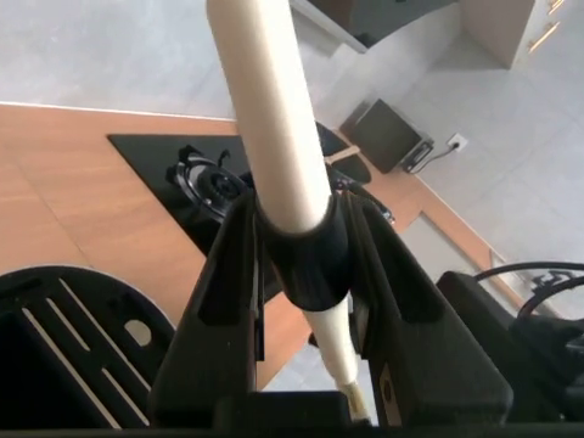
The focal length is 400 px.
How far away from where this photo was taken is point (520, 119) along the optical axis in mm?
1747

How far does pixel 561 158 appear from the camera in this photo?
1.698 metres

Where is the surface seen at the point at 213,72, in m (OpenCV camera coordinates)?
(-0.199, -0.374, 0.999)

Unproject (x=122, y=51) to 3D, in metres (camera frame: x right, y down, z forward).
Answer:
(-0.329, -0.325, 0.751)

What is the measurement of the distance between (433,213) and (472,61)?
72.3cm

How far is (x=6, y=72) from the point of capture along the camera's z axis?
1.992 ft

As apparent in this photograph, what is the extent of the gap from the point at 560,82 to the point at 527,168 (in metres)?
0.365

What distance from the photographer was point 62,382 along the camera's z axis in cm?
20.0

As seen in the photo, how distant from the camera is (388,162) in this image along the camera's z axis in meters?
1.737

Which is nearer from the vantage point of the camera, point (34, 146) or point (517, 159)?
point (34, 146)

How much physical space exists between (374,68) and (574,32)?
815mm

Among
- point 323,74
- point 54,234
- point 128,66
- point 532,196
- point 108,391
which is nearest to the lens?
point 108,391

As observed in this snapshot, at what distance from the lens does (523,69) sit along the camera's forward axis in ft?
5.620

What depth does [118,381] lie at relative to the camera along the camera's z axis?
21.8 centimetres

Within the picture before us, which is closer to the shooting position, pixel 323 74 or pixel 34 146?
pixel 34 146

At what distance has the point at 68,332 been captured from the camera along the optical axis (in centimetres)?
22.0

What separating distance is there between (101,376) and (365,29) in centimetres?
120.9

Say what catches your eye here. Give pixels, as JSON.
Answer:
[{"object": "white spatula", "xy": [269, 110]}]
